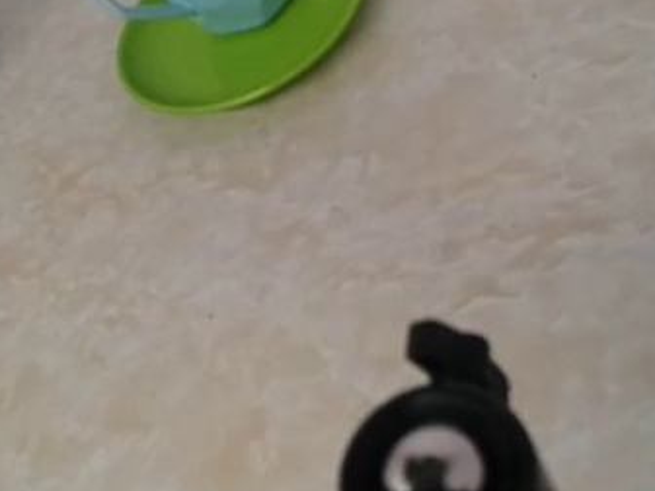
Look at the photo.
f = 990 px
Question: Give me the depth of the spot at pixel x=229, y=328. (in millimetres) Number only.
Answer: 434

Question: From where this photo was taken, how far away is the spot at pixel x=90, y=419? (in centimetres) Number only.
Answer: 43.4

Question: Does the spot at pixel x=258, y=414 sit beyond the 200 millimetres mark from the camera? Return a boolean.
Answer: true

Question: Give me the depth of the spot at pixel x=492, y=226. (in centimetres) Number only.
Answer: 41.3

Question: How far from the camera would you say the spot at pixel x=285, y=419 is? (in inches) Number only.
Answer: 15.7

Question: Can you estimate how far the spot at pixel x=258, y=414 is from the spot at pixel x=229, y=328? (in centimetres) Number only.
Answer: 4.7

